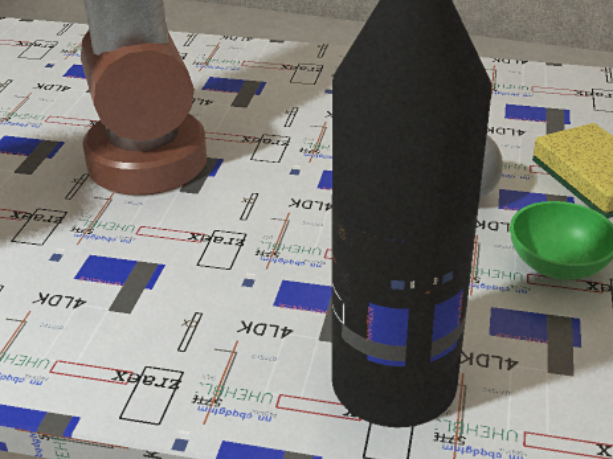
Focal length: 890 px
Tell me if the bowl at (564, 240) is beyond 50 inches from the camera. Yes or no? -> no
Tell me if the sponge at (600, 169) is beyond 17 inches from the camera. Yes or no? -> yes
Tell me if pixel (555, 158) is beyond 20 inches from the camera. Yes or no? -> yes
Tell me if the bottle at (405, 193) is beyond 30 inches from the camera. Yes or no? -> no
